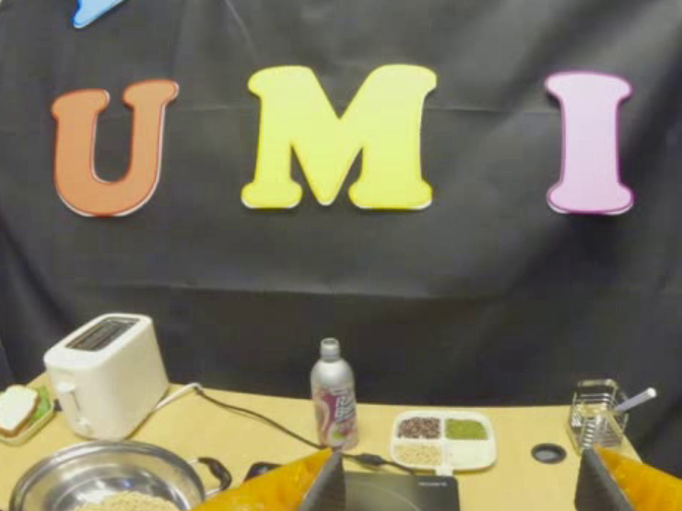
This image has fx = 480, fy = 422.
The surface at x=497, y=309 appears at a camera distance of 83.0 cm.
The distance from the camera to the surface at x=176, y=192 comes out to 90.4 cm.
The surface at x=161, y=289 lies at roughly 93.9 cm from the camera.
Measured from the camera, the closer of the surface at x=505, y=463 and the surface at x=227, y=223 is the surface at x=505, y=463.
